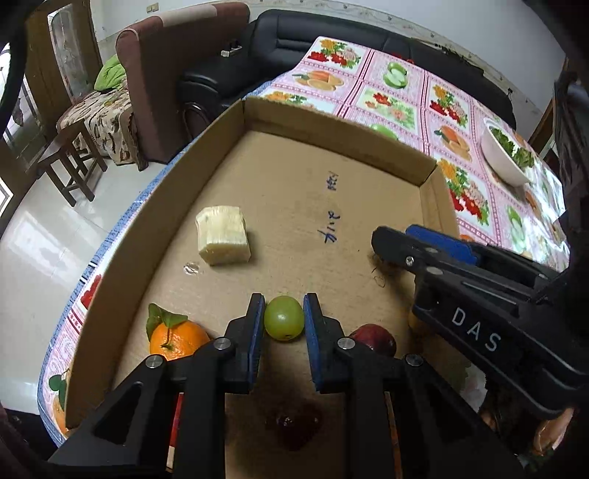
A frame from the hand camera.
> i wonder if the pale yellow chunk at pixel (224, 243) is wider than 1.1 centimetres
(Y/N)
Y.
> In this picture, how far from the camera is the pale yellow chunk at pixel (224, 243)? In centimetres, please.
12.1 centimetres.
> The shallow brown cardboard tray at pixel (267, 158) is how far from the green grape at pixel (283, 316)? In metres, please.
0.138 metres.
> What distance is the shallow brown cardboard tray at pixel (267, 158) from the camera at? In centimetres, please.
19.2 centimetres.
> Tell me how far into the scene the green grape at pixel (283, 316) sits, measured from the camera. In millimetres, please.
111 millimetres.
